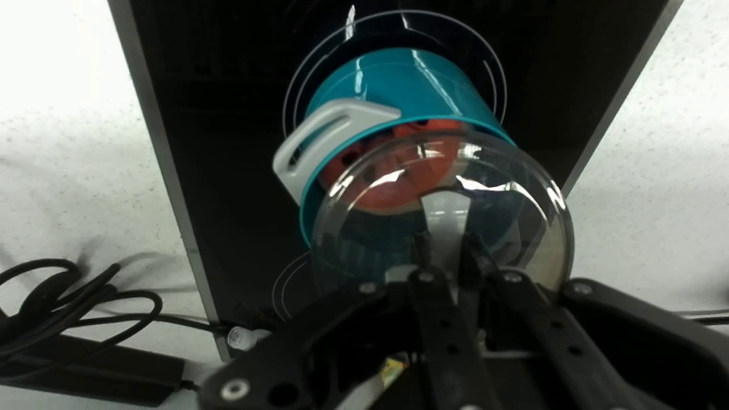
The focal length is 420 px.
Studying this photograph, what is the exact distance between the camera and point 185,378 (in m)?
0.468

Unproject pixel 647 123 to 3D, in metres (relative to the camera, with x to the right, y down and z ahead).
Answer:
(0.199, -0.059, 0.296)

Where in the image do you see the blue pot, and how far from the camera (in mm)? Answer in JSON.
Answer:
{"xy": [393, 85], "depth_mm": 189}

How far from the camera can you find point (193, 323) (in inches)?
16.00

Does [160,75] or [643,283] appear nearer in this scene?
[160,75]

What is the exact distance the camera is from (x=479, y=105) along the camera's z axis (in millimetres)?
197

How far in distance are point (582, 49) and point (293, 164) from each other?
0.618ft

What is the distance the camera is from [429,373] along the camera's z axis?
0.080 meters

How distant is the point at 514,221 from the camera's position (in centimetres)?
17.6

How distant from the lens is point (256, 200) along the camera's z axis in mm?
303

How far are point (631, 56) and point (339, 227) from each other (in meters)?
0.215

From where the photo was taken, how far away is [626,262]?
419 millimetres

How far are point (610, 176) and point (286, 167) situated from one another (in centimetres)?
27.3

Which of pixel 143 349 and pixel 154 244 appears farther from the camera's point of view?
pixel 143 349

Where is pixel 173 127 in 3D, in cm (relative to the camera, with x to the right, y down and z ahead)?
(-11.7, -4.8, 25.4)

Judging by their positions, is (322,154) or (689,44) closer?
(322,154)

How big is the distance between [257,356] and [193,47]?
0.186 meters

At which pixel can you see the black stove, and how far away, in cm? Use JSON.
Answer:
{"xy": [222, 188], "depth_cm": 29.2}

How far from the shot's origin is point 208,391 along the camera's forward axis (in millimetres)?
83
